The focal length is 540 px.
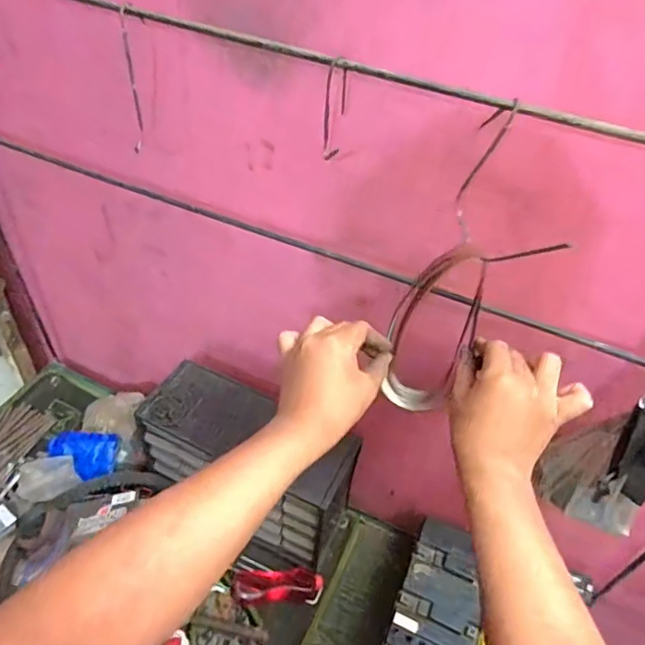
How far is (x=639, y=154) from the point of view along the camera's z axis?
417 mm

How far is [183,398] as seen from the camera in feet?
2.49

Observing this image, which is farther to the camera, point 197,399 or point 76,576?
point 197,399

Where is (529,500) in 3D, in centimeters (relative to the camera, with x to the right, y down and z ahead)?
(16.9, 14.6, 43.9)

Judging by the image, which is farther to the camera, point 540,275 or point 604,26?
point 540,275

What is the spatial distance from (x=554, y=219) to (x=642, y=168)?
0.08m

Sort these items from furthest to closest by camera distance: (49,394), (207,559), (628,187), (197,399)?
(49,394), (197,399), (628,187), (207,559)

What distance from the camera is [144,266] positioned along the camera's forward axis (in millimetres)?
805

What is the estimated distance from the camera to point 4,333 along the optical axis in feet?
3.09

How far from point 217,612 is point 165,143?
0.61 m

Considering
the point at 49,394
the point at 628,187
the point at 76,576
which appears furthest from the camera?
the point at 49,394

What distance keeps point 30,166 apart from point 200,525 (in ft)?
2.02

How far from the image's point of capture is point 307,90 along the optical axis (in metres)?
0.50

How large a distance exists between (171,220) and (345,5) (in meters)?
0.35

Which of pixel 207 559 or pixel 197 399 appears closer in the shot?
pixel 207 559

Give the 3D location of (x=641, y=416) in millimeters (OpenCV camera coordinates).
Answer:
(274, 80, 460)

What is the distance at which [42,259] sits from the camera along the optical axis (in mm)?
884

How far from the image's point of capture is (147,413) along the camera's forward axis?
742mm

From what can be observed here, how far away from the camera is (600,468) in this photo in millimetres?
518

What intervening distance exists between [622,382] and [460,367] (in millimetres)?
179

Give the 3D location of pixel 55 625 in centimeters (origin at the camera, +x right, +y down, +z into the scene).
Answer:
(-15.6, 17.7, 31.4)

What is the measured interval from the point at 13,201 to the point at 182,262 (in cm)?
28.9

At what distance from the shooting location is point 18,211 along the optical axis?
81.1 centimetres
